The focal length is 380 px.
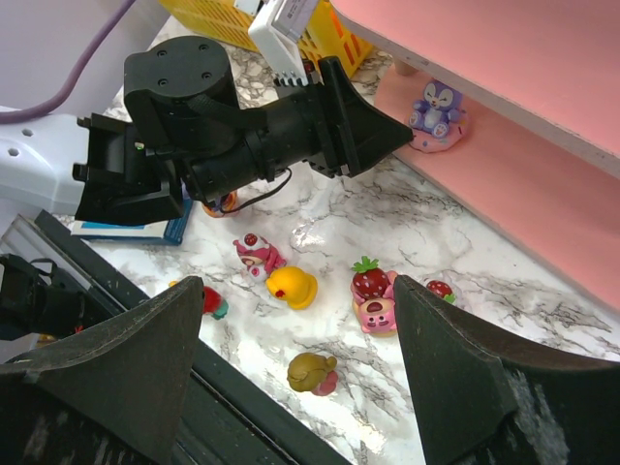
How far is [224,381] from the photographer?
0.419 m

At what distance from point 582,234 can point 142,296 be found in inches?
19.60

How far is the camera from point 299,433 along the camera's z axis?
36.7cm

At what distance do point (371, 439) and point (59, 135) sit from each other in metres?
0.353

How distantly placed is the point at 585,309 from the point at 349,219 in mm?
231

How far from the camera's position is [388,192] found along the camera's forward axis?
0.417 metres

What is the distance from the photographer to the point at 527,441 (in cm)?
6.1

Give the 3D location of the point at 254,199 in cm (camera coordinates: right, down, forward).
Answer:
(-7.3, -4.4, 47.8)

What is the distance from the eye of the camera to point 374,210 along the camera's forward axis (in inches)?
16.39

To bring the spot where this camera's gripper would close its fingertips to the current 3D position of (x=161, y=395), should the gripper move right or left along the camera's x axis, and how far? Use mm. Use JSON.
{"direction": "left", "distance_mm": 36}

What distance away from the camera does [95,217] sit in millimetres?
299

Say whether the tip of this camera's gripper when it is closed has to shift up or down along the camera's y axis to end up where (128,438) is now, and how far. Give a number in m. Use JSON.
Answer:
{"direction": "down", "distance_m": 0.028}

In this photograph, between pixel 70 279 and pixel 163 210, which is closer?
pixel 163 210

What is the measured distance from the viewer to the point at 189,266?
0.492 m

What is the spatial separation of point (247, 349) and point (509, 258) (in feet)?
0.924

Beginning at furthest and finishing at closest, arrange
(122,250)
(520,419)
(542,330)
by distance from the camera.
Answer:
1. (122,250)
2. (542,330)
3. (520,419)

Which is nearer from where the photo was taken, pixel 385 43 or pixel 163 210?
pixel 385 43

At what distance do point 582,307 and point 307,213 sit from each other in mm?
281

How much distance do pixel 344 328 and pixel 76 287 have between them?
417 millimetres

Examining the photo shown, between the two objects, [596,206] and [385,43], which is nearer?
[385,43]

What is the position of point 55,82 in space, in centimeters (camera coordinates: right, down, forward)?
(-45.0, -26.6, 65.8)

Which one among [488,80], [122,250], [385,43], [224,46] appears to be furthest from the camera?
[224,46]

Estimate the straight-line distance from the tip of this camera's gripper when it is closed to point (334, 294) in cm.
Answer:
25.7

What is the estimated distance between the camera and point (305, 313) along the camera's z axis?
406 mm

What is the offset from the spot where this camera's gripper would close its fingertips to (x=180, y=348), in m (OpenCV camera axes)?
(-0.036, 0.017, -0.028)

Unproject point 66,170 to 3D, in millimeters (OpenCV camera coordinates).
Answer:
(-173, -45, 264)

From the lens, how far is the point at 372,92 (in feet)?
1.550
